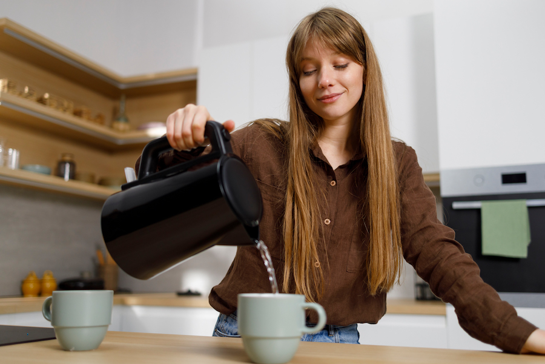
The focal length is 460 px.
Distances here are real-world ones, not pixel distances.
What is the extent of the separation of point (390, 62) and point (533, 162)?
2.52 ft

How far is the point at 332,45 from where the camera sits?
976mm

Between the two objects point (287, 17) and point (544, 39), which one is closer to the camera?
point (544, 39)

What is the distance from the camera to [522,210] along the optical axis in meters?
1.80

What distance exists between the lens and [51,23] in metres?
2.57

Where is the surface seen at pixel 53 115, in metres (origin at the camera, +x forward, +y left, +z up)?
(2.23, 1.07, 0.32)

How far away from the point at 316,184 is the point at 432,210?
25 centimetres

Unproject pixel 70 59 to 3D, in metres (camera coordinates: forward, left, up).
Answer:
(2.38, 1.05, 0.64)

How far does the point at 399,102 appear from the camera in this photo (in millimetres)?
2139

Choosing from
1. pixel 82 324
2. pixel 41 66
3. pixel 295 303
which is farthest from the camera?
pixel 41 66

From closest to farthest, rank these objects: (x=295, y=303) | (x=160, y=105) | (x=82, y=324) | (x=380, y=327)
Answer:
(x=295, y=303) < (x=82, y=324) < (x=380, y=327) < (x=160, y=105)

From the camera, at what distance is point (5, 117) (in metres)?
2.29

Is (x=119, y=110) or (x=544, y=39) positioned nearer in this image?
(x=544, y=39)

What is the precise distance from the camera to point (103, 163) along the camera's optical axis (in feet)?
9.73

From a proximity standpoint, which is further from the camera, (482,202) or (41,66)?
(41,66)

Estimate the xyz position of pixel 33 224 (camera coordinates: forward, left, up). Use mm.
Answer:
(2426, 1269, -227)

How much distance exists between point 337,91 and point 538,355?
0.60 metres

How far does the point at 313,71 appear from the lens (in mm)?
1004

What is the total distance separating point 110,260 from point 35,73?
1.13 m

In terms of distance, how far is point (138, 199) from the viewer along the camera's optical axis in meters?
0.59

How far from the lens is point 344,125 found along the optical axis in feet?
3.59

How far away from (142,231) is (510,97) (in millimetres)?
1766

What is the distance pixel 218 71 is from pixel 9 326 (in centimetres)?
186
